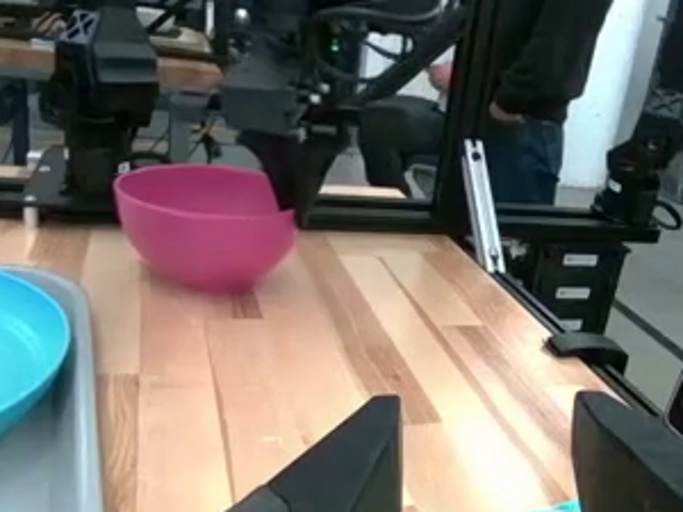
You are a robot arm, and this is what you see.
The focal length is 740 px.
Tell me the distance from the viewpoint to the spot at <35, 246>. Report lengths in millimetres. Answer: About 650 mm from the camera.
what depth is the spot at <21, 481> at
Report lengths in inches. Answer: Approximately 14.4 in.
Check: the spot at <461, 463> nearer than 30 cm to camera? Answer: No.
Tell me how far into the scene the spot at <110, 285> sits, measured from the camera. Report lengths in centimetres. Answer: 58.7 cm, roughly.
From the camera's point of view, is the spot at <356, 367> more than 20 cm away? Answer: Yes.
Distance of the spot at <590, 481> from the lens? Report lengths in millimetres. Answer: Depth: 93 mm.
